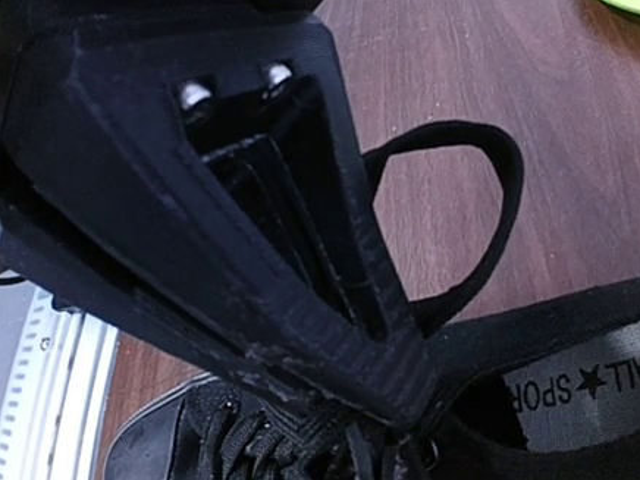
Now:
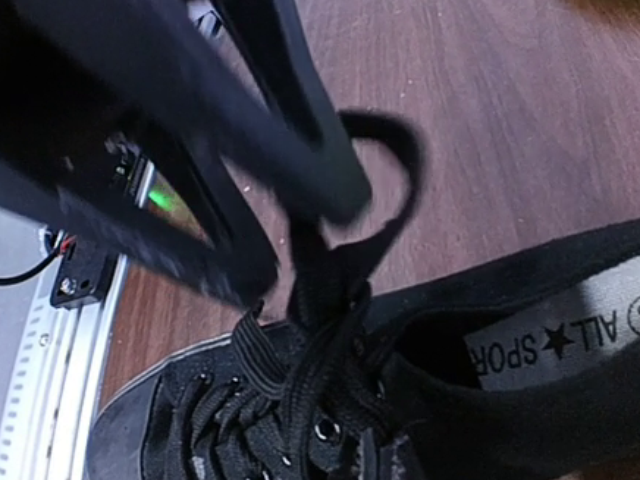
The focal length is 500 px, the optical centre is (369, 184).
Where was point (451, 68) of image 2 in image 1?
[480, 93]
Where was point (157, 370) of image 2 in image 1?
[178, 394]
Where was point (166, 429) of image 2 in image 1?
[192, 459]
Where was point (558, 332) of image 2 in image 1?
[592, 373]
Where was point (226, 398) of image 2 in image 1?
[256, 430]
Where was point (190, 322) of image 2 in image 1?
hidden
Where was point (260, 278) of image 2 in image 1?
moved
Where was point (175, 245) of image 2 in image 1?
moved
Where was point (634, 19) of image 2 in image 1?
out of view
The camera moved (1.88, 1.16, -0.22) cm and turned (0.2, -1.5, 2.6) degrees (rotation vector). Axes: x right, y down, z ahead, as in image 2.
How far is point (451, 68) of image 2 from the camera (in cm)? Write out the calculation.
In image 1: (480, 93)
Lens distortion: small
Corrected for the turn = (480, 93) rotated by (-0.2, 1.5, -2.6) degrees = (489, 89)
Shift in x = 489 − 451 = 38 px
Pixels from centre = 489 − 369 = 120 px
Depth = (focal length × move right − pixels from centre × move ahead) ÷ shift = (500 × 1.88 − 120 × (-0.22)) ÷ 38 = (940 − (-26.4)) ÷ 38 = 966.4 ÷ 38 = 25.4 cm
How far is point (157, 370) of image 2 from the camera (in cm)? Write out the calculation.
In image 1: (178, 394)
Lens distortion: too large to triangulate
Depth ≈ 17.7 cm
